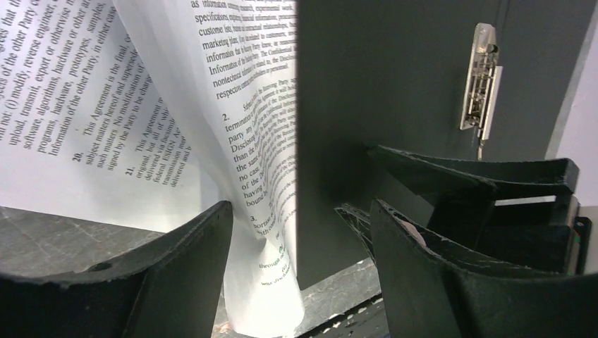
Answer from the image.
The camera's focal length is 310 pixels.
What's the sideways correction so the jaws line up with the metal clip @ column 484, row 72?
Roughly 18.1 cm right for the metal clip @ column 484, row 72.
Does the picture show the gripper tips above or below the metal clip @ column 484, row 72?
In the picture, the gripper tips are below the metal clip @ column 484, row 72.
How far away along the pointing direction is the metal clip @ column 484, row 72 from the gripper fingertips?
18.2 cm more.
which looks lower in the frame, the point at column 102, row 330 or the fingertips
In the frame, the point at column 102, row 330 appears lower than the fingertips.
